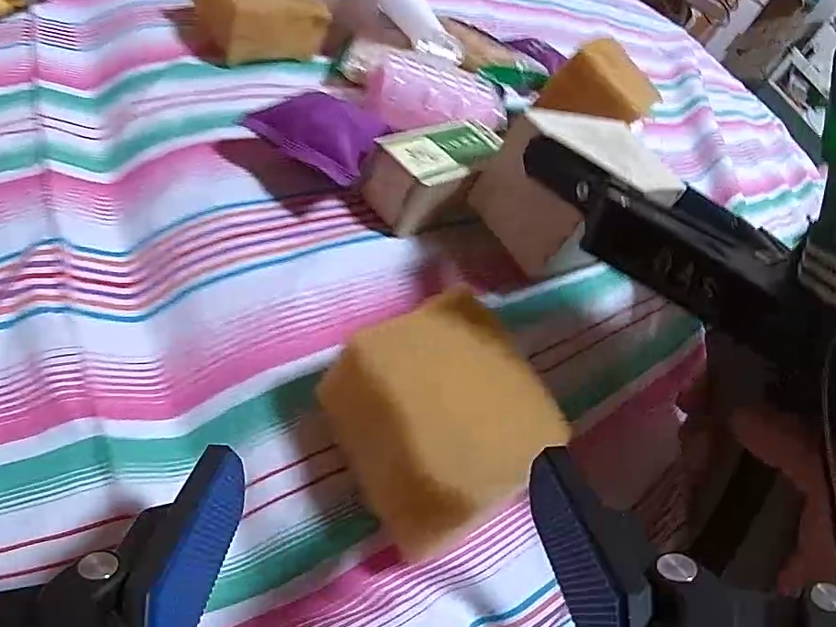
Prompt: What's the camera depth reading for the tan block seen at x=441, y=418? Give it in millimeters. No need to be exact.
Response: 147mm, roughly.

Prompt: What's the actual width across the tan block seen at x=441, y=418? Give it in millimeters. No need to be exact.
Response: Something like 62mm.

Prompt: I want to know how far the purple pouch seen at x=318, y=130 is from the camera. Give it in millimeters. No need to be exact.
Response: Depth: 215mm.

